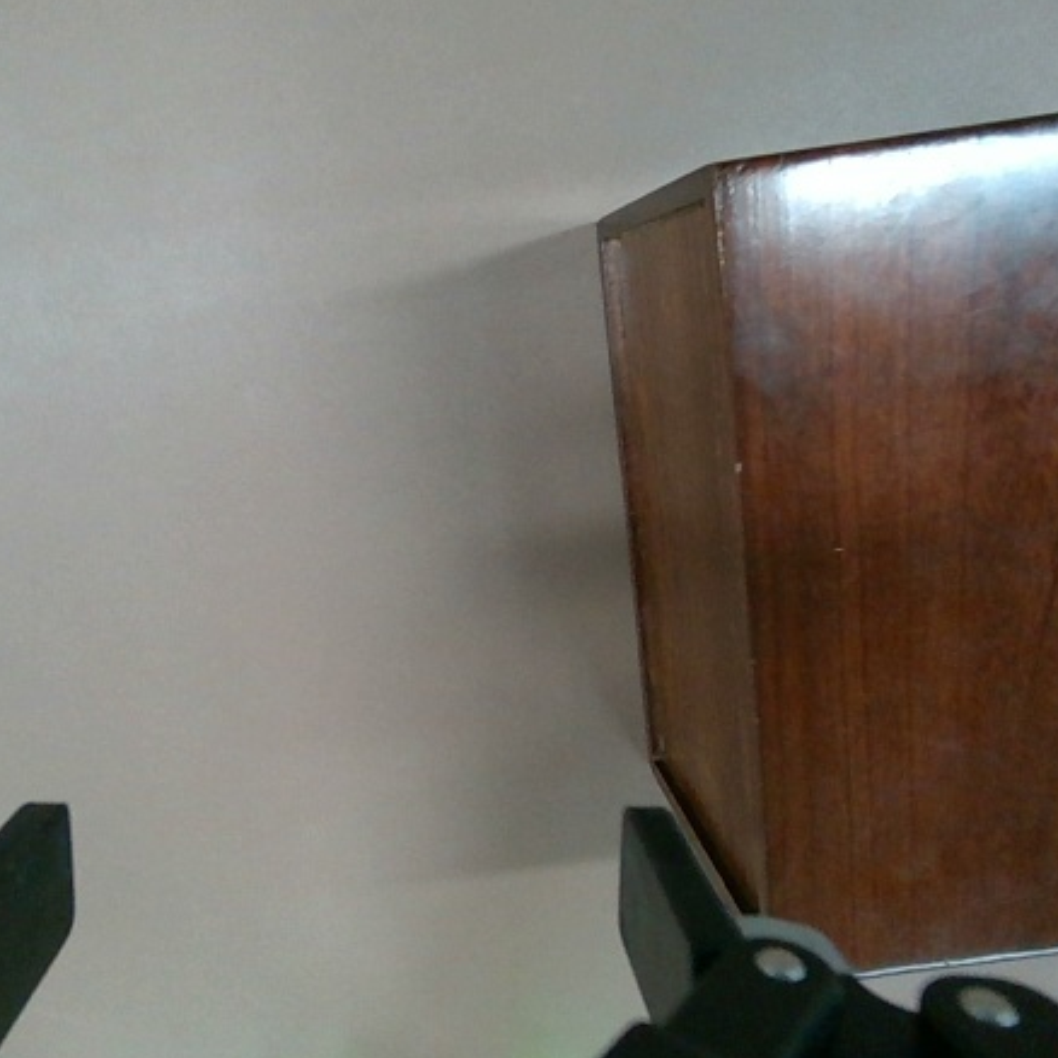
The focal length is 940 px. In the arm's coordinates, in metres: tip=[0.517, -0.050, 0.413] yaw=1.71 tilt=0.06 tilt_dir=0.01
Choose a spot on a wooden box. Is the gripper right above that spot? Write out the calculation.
Wooden box: pixel (892, 349)
Going straight down, the gripper lands at: (392, 501)
Error right in the image ≈ 0.196 m
Error up in the image ≈ 0.087 m
Image right, in the arm's axes = (cos(yaw), sin(yaw)) = (cos(1.71), sin(1.71)) = (-0.139, 0.990)
Image up, in the arm's axes = (-sin(yaw), cos(yaw)) = (-0.990, -0.139)
Move = error right × image right + error up × image up = 0.196 × (-0.139, 0.990) + 0.087 × (-0.990, -0.139) = (-0.113, 0.182) m
Goal = tip + move = (0.517, -0.050) + (-0.113, 0.182) = (0.404, 0.132) m
Distance to move = √((-0.113)² + 0.182²) = 0.214 m
Lined up (within 0.02 m)? 0.214 ≥ 0.02, so no
